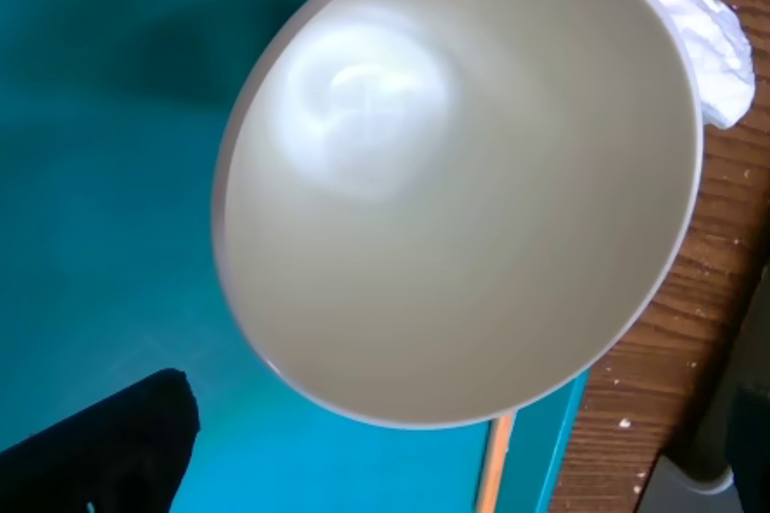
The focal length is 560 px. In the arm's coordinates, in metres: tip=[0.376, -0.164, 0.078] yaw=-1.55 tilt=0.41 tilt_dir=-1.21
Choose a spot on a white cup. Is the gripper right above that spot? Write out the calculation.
White cup: pixel (461, 187)
Spot straight below the gripper: (457, 401)
Gap right in the image: about 0.017 m
Gap up in the image: about 0.024 m
Image right, in the arm's axes = (cos(yaw), sin(yaw)) = (cos(-1.55), sin(-1.55)) = (0.021, -1.000)
Image up, in the arm's axes = (-sin(yaw), cos(yaw)) = (1.000, 0.021)
Move = gap right * image right + gap up * image up = 0.017 * (0.021, -1.000) + 0.024 * (1.000, 0.021) = (0.024, -0.016) m
Target = tip + move = (0.376, -0.164) + (0.024, -0.016) = (0.400, -0.180) m
Distance to move = sqrt(0.024^2 + (-0.016)^2) = 0.029 m
Lined up (within 0.02 m)? 0.029 >= 0.02, so no
